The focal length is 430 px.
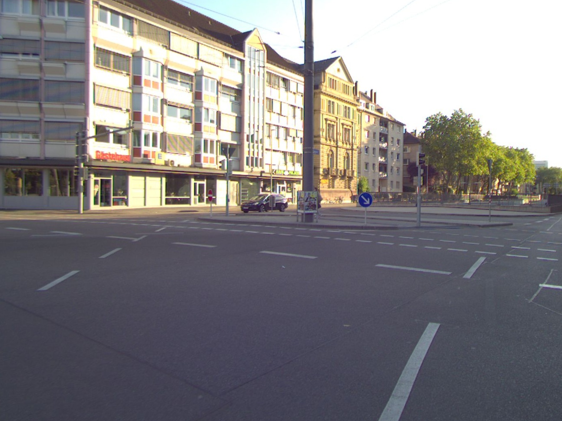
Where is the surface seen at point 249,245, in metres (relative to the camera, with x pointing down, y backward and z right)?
(0.85, -11.22, -0.80)

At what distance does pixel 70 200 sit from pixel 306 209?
25026mm

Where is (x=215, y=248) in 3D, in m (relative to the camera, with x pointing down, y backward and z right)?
(0.88, -10.75, -1.57)

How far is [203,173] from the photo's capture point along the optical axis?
44418mm

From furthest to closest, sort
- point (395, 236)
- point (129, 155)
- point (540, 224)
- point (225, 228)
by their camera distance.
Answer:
point (129, 155) → point (540, 224) → point (225, 228) → point (395, 236)

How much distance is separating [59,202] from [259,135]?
73.0 ft

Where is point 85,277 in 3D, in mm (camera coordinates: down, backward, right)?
(1049, -7417, -3201)

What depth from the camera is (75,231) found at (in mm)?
14812

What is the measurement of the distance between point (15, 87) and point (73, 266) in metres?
31.9

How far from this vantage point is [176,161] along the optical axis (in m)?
40.9

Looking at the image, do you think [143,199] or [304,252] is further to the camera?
[143,199]

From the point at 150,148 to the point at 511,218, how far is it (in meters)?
29.4

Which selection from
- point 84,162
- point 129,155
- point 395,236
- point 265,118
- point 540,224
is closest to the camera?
point 395,236

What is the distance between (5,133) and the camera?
125 feet

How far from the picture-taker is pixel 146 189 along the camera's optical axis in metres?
39.3

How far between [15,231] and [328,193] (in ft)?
166

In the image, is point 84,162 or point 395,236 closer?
point 395,236

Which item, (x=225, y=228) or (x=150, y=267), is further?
(x=225, y=228)

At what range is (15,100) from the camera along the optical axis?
33.8 metres

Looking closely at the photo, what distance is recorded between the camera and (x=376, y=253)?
33.0ft

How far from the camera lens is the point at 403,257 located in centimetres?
953

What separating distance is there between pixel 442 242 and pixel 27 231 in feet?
43.2

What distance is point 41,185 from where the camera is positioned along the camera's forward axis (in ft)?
115
